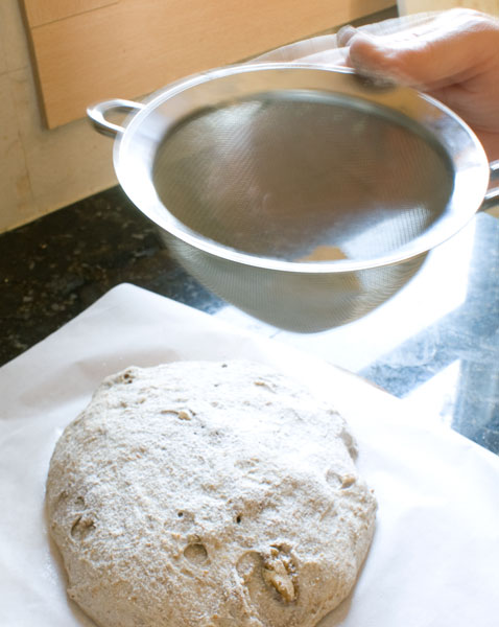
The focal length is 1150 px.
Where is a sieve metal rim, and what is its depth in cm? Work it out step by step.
Location: (355, 88)
Edges: (114, 157), (486, 169)
Size in pixels = √((486 - 114)² + (169 - 157)²) = 372 px
Physical size ≈ 20.7 cm
Distance from the camera = focal length · physical size / size in pixels = 1150 · 20.7 / 372 = 64.0 cm
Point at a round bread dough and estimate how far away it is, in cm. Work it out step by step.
Location: (207, 500)
Edges: (47, 487), (373, 515)
Size in pixels = √((373 - 47)² + (515 - 487)²) = 327 px
Physical size ≈ 18.8 cm
Distance from the camera = focal length · physical size / size in pixels = 1150 · 18.8 / 327 = 66.1 cm
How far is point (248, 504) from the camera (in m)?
0.65
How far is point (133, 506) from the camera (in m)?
0.65
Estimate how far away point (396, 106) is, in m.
0.68
